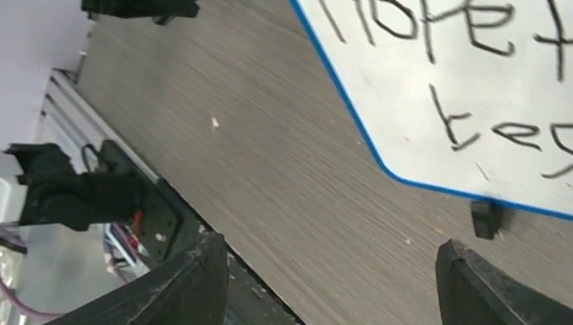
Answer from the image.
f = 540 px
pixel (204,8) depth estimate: 617 millimetres
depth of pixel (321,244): 481 millimetres
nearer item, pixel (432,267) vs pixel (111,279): pixel (432,267)
